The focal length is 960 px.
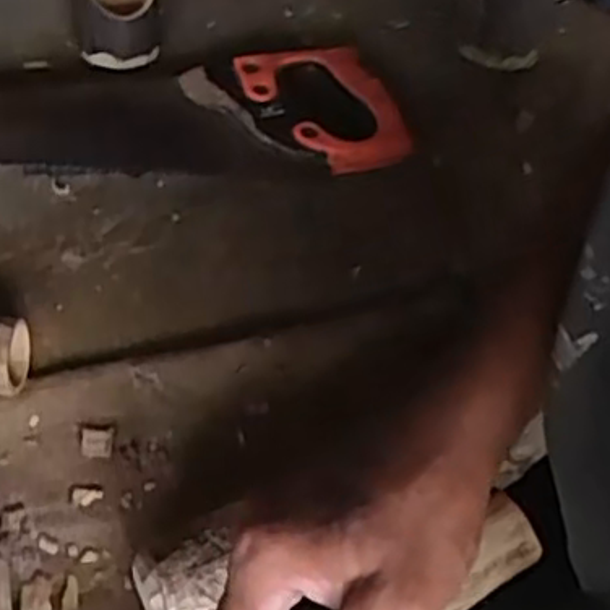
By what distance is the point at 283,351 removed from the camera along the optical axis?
24.70 inches

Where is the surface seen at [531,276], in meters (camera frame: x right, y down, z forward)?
(0.091, -0.013, 0.410)

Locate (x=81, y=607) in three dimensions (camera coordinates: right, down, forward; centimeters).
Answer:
(-12.4, 16.5, 55.0)

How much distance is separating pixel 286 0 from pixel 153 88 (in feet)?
0.520

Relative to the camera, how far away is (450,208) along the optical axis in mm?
698

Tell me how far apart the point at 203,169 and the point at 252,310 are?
10.8cm

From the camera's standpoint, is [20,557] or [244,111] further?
[244,111]

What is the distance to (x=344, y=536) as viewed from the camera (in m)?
0.375

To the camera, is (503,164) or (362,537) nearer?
(362,537)

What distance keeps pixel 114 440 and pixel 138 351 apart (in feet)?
0.201

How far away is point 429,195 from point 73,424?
0.296 metres

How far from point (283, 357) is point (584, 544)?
259mm

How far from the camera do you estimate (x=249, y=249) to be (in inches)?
26.54

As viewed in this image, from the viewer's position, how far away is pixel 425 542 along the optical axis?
14.70 inches

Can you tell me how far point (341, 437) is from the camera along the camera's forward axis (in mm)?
622

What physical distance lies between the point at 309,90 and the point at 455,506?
0.403m

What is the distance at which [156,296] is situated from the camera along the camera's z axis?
64.1cm

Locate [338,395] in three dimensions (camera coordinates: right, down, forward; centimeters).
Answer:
(1.9, 5.5, 63.0)

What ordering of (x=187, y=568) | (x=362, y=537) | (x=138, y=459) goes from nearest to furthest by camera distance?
(x=362, y=537) < (x=187, y=568) < (x=138, y=459)

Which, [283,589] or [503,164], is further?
[503,164]

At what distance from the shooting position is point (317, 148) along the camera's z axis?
67.5 centimetres

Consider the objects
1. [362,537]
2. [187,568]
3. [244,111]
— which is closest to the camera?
[362,537]

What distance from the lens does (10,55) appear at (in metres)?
0.739
